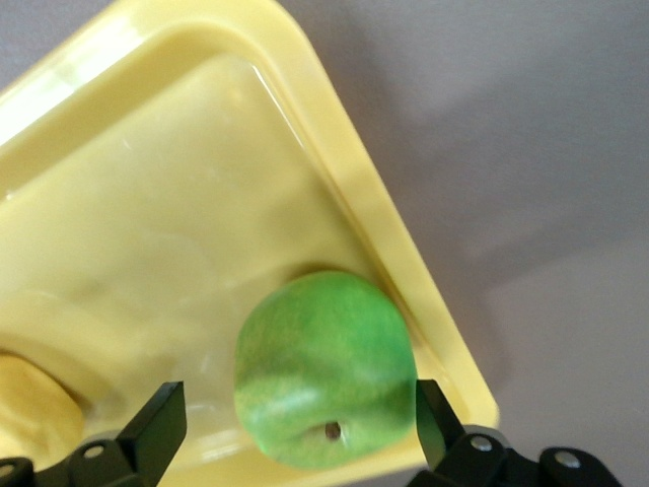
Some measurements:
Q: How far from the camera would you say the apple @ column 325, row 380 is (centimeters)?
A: About 14.2 cm.
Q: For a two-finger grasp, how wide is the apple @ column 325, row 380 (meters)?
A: About 0.074 m.
